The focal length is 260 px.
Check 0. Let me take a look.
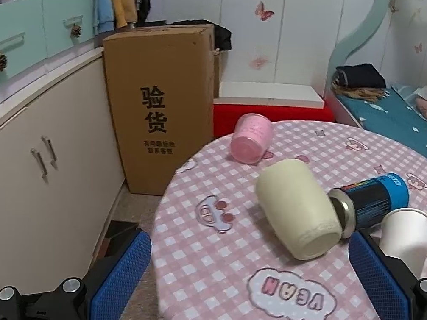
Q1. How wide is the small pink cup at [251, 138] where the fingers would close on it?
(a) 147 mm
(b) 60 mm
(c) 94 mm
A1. b

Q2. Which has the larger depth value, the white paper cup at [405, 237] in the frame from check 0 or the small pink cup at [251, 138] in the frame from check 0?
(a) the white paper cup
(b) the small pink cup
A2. b

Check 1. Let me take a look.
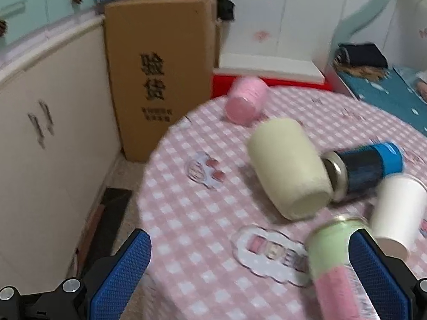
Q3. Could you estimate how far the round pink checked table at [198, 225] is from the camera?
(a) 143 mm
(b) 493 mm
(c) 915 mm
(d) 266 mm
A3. d

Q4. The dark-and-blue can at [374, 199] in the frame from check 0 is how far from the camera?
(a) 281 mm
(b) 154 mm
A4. a

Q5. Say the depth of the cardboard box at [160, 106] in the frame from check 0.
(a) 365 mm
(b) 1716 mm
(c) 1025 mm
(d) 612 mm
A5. c

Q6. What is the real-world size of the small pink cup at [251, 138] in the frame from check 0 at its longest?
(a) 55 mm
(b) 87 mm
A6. b

